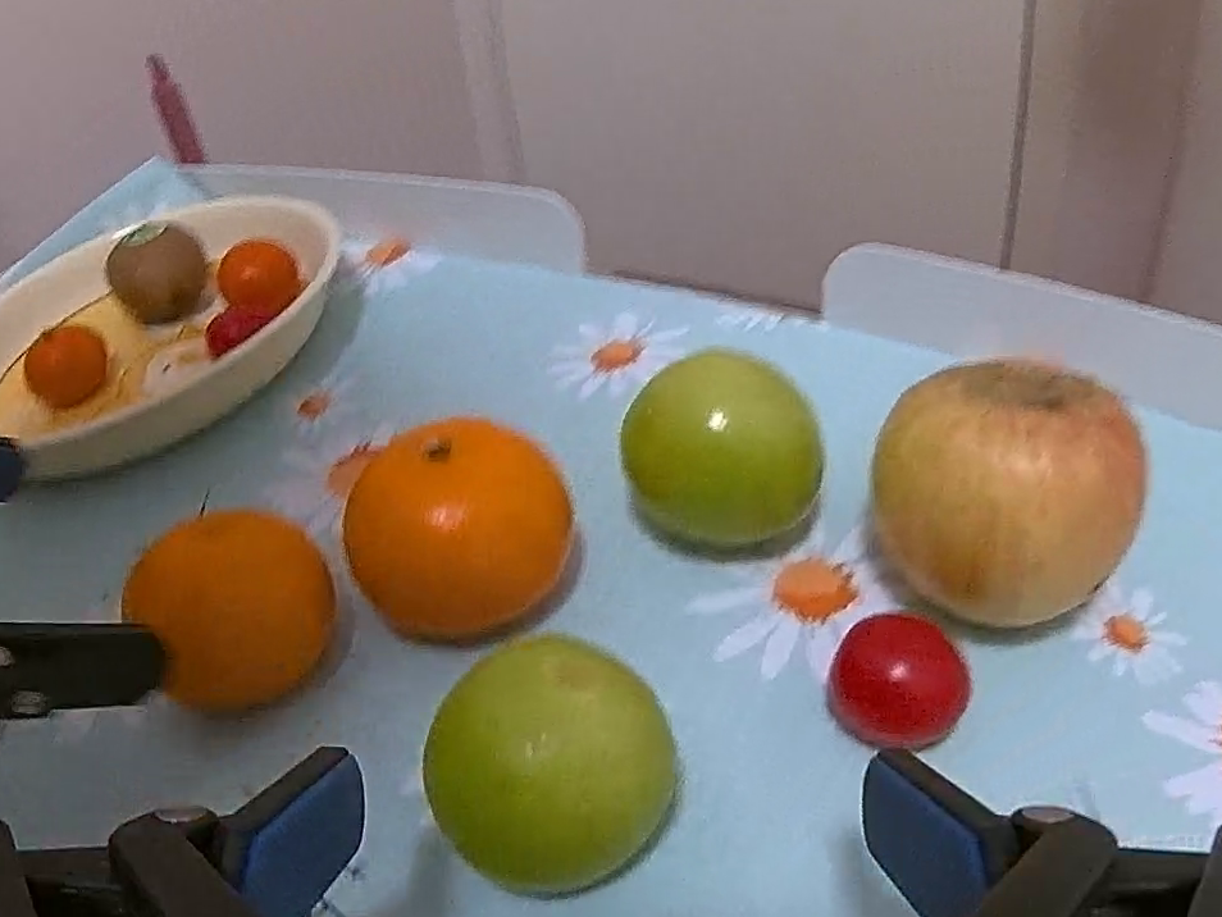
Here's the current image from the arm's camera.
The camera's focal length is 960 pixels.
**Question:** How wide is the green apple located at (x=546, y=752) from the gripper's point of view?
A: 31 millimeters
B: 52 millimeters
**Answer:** B

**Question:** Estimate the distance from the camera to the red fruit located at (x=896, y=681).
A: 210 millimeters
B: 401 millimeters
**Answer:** A

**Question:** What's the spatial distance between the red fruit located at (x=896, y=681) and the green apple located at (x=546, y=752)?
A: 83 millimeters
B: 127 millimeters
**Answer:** A

